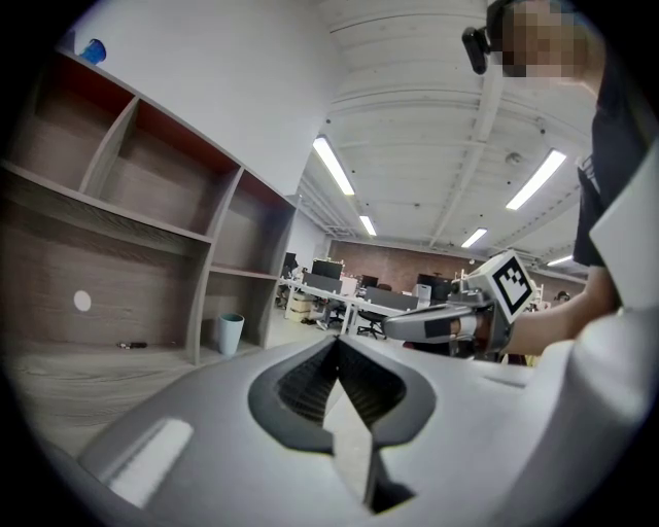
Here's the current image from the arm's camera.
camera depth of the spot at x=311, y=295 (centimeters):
322.7
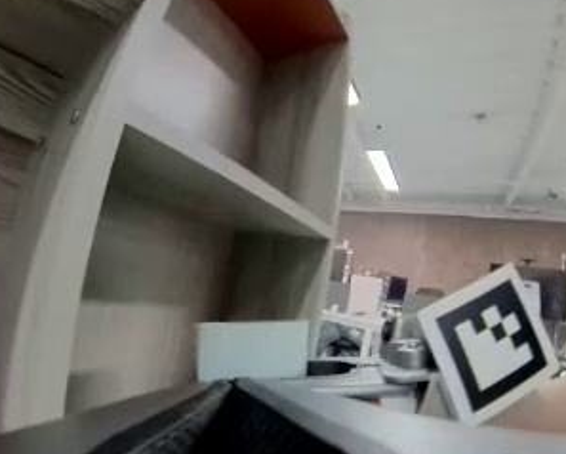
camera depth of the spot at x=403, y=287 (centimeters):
424.7
